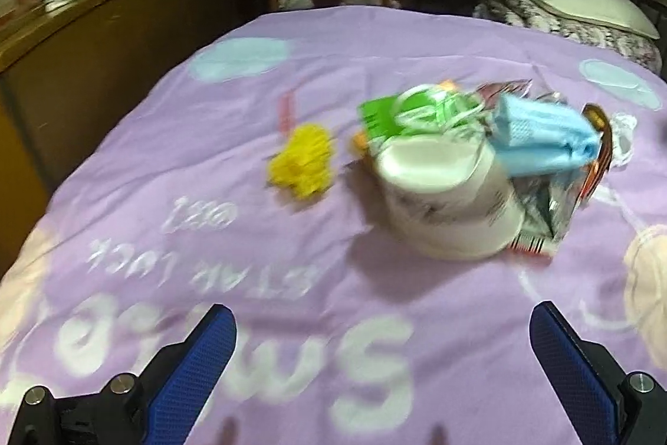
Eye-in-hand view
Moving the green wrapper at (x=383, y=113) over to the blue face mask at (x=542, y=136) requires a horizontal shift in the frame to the right.
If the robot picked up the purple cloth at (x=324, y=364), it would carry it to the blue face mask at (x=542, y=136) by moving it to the right in the frame.
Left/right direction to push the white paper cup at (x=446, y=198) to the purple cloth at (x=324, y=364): left.
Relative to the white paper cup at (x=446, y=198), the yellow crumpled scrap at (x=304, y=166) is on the left in the image.
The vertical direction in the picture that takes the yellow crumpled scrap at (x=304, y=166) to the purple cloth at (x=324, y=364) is down.
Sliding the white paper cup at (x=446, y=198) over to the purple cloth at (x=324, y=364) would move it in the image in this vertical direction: down.
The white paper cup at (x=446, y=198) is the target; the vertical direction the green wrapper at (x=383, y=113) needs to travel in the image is down.
